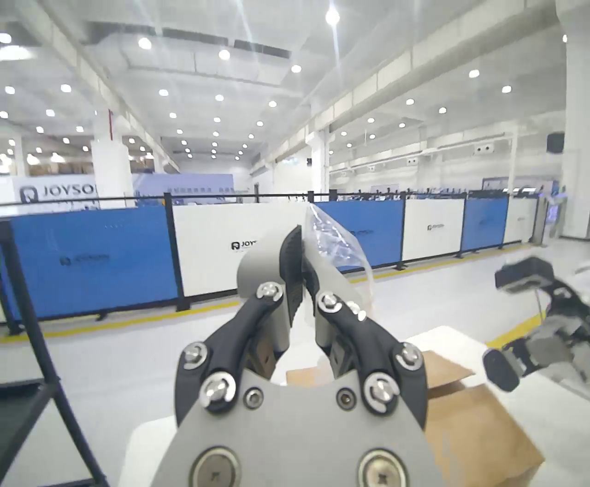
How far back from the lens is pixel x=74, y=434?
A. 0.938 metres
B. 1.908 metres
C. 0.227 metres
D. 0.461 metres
D
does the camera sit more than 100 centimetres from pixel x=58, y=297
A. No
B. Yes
B
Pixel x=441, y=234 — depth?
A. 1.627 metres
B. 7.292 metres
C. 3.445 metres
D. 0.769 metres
C
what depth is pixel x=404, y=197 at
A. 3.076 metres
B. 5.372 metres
A
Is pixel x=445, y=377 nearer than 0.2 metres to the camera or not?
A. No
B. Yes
A
